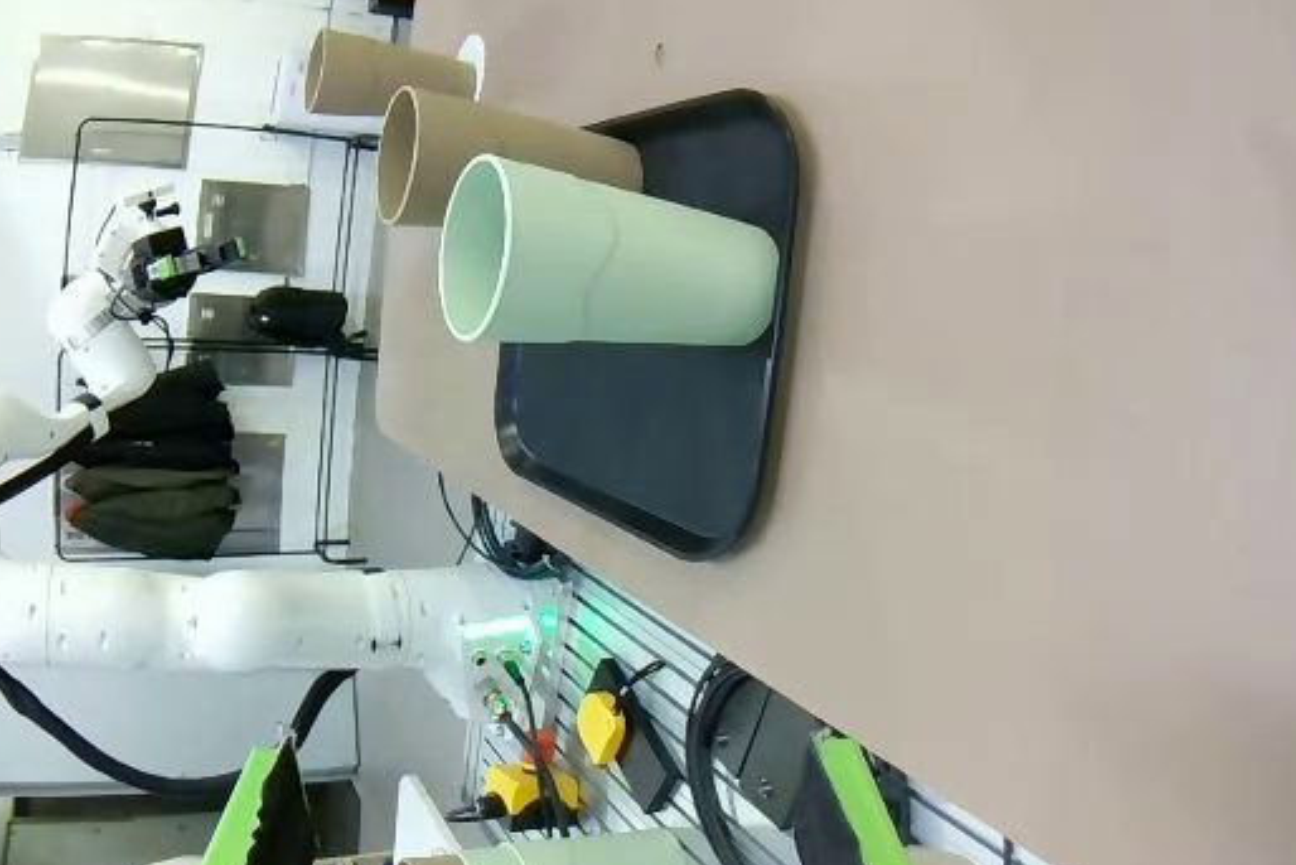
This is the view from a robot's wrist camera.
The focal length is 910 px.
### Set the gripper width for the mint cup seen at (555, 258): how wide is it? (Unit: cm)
About 7.3 centimeters.

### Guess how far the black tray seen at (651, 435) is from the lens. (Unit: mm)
About 564 millimeters.

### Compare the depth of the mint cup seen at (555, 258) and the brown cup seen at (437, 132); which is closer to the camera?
The mint cup.

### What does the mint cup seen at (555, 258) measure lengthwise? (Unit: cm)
About 17.1 centimeters.

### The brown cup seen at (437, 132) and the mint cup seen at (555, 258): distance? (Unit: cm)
About 16.5 centimeters.

